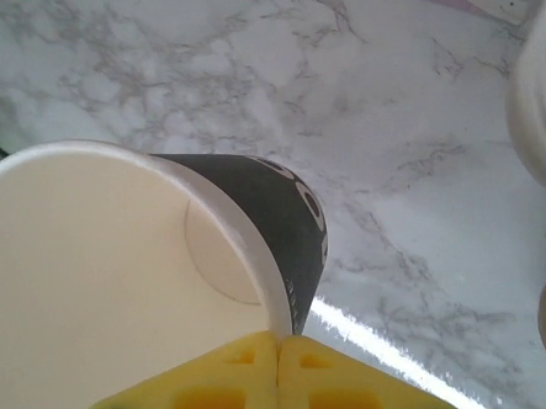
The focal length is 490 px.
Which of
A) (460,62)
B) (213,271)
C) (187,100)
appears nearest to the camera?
(213,271)

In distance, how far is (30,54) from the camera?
1.383 feet

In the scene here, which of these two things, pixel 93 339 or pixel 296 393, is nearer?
pixel 296 393

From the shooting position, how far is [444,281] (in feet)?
0.985

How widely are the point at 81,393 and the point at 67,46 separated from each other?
0.349 meters

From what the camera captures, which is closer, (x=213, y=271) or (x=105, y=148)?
(x=105, y=148)

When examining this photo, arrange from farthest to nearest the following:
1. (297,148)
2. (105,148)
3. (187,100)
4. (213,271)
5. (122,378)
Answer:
1. (187,100)
2. (297,148)
3. (213,271)
4. (122,378)
5. (105,148)

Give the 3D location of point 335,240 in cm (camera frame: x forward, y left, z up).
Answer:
(32.5, -4.2, -2.4)

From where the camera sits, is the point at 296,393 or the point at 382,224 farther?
the point at 382,224

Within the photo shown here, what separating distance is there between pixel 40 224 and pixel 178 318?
0.058 metres

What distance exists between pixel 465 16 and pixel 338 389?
281 millimetres

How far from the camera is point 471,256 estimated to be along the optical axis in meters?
0.294

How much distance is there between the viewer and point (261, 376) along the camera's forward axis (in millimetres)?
75

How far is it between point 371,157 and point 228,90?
11.5 cm

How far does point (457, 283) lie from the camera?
29.7cm

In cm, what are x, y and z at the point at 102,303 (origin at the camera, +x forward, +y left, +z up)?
(15.3, 5.3, -3.1)

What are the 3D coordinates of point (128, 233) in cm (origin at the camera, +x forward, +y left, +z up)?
(15.9, 4.7, -0.9)

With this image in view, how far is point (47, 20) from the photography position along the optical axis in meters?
0.414

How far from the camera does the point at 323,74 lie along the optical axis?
32.4 cm

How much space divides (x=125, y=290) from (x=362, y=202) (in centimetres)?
19.2

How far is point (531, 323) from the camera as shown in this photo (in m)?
0.283

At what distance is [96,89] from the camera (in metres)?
0.395

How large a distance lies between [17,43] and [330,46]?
0.291 m
